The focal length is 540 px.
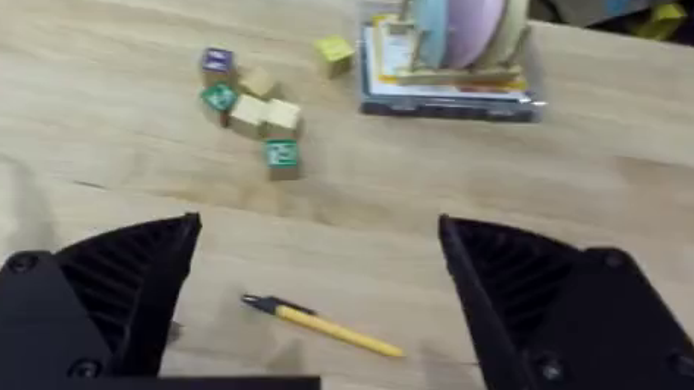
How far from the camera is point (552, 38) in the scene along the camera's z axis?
66.1 cm

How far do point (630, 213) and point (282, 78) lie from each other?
1.269 ft

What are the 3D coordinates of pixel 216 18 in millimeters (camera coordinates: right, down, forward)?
(-152, -206, 611)

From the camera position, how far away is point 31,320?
0.383 ft

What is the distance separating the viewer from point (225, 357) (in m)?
0.450

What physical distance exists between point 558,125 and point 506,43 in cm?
14.9

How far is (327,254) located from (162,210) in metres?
0.162

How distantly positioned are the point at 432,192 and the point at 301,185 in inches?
5.16

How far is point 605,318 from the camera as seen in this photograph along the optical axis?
12.2 cm

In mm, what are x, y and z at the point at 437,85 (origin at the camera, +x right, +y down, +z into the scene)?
(93, -113, 558)

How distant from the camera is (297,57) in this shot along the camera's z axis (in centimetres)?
59.9

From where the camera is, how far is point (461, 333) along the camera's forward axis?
1.589 ft

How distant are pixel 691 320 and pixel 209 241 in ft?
1.481

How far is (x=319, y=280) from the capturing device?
1.604 feet

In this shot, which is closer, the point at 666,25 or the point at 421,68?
the point at 421,68

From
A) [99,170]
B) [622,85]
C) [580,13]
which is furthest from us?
[580,13]

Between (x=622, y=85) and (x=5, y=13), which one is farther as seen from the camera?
(x=622, y=85)

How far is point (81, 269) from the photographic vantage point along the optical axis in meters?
0.137

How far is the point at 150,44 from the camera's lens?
582 mm

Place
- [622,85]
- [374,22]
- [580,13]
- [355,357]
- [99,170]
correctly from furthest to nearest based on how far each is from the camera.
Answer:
[580,13] > [622,85] > [374,22] > [99,170] > [355,357]

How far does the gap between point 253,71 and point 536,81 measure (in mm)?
305

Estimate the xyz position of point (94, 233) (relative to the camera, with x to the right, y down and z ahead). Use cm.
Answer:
(-23.2, 3.6, 48.1)

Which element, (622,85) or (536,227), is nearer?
(536,227)
